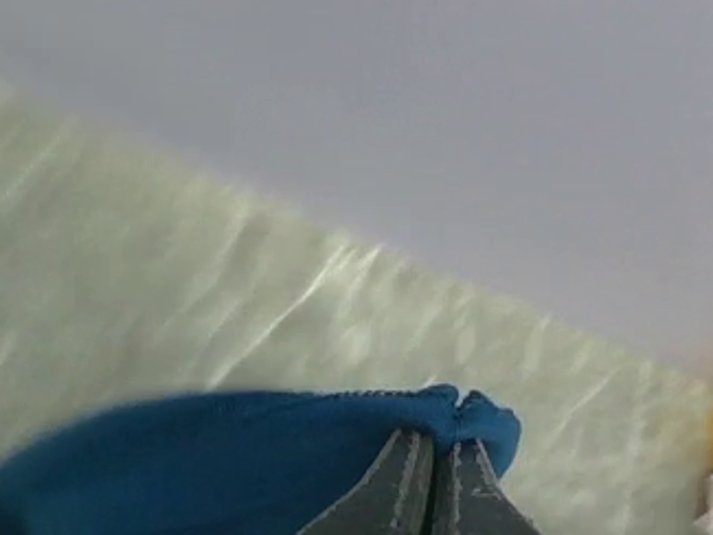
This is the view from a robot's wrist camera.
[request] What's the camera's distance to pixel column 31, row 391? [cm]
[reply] About 44.9 centimeters.
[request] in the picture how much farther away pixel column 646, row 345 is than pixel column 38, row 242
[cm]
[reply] About 29.2 centimeters.
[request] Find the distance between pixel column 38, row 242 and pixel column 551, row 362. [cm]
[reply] About 40.6 centimeters.
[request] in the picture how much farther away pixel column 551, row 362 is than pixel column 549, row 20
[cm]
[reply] About 30.9 centimeters.
